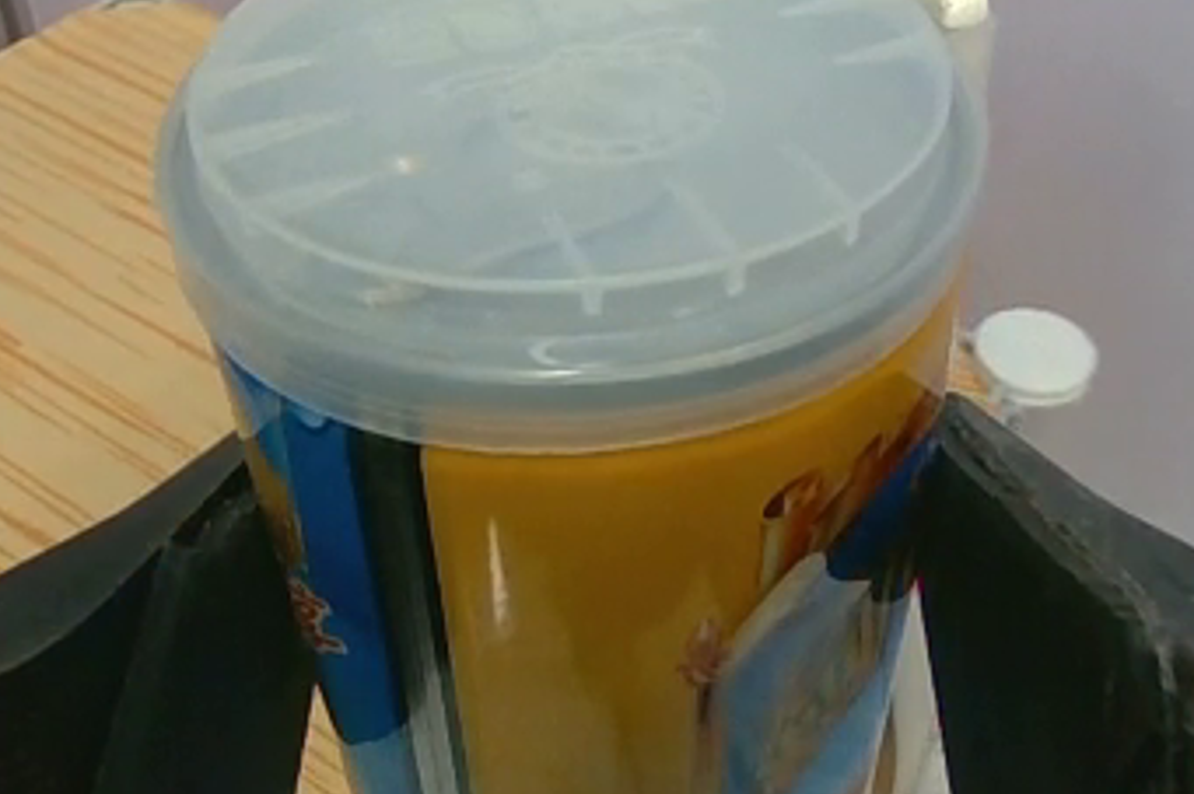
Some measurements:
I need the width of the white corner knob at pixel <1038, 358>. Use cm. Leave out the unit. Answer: 3.7
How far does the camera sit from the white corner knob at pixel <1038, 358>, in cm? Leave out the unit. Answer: 40.7
